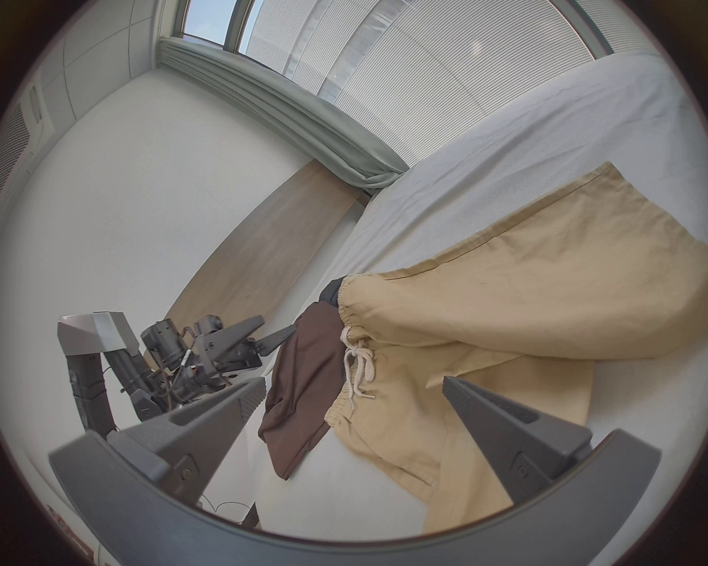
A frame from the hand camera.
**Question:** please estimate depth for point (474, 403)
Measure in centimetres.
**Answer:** 6.5

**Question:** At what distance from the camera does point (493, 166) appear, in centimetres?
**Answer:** 31.2

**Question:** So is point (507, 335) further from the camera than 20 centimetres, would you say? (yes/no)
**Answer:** No.

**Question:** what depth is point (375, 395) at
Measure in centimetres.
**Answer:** 22.1

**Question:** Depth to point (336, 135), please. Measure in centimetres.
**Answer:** 92.9

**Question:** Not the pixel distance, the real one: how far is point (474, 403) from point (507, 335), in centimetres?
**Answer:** 6.5

